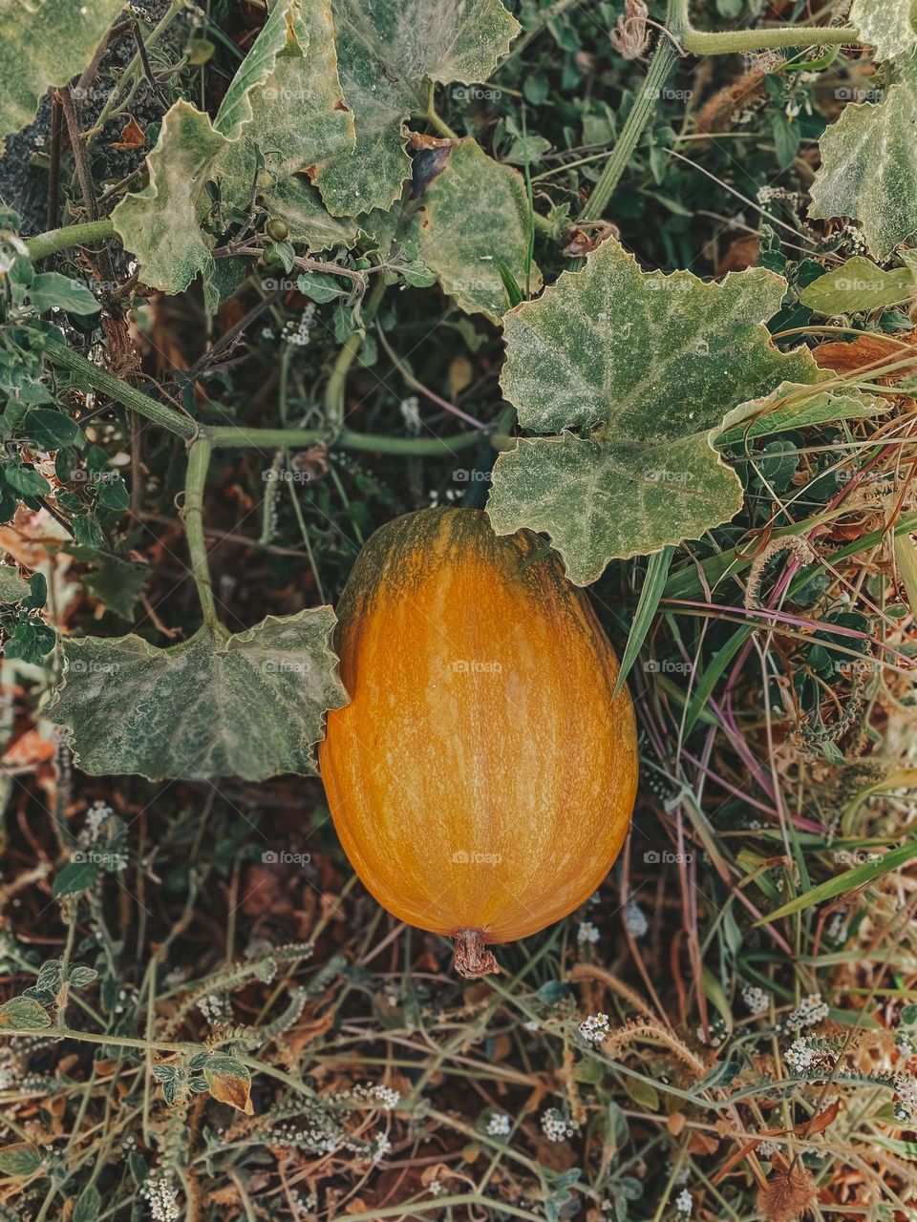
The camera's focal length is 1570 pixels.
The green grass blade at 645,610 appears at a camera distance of 0.88 m.
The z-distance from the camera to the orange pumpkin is 0.86 m.
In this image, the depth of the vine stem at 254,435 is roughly 0.96 m.
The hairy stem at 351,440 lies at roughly 1.02 m from the camera.
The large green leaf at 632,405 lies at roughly 0.86 m from the camera.
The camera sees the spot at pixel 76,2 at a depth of 0.77 m.
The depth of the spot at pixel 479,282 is 0.94 m.
